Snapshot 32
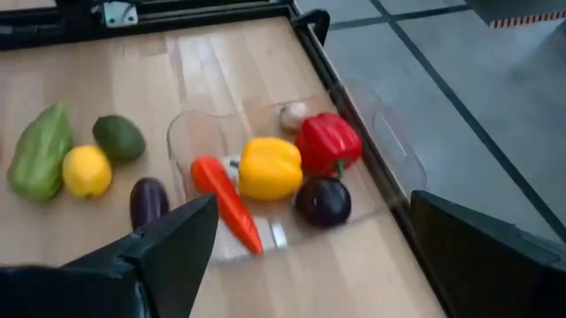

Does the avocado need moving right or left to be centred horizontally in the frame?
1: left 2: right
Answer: 2
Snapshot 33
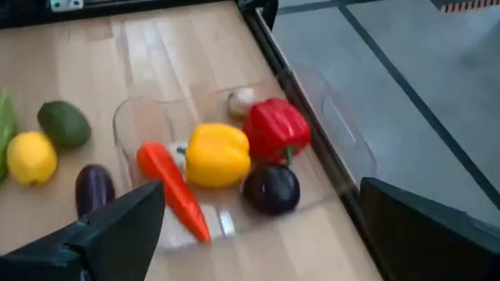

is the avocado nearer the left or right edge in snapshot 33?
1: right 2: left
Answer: 2
